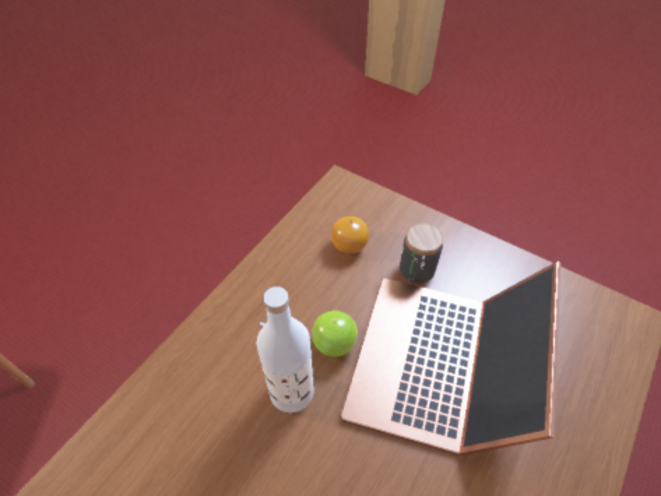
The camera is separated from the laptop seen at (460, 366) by 863 millimeters.
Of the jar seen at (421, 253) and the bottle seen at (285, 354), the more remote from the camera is the jar.
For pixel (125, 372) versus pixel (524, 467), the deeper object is pixel (125, 372).
